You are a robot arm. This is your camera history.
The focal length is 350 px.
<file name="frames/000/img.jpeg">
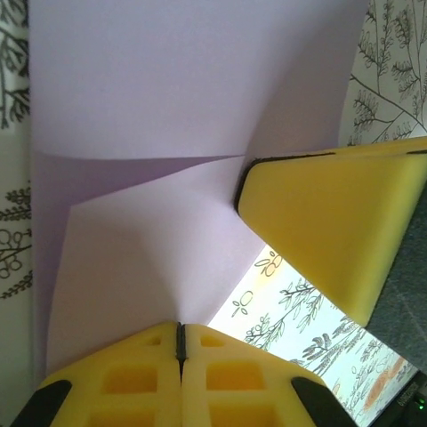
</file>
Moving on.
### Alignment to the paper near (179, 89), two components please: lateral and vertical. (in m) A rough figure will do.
0.00 meters left, then 0.06 meters up

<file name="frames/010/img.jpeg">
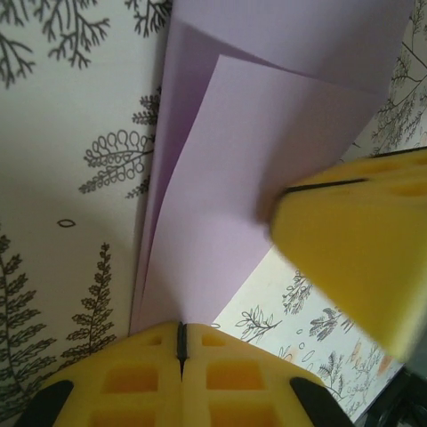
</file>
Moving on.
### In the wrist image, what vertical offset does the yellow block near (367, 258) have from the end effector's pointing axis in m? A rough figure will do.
0.03 meters up

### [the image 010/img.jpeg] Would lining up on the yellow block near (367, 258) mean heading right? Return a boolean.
true

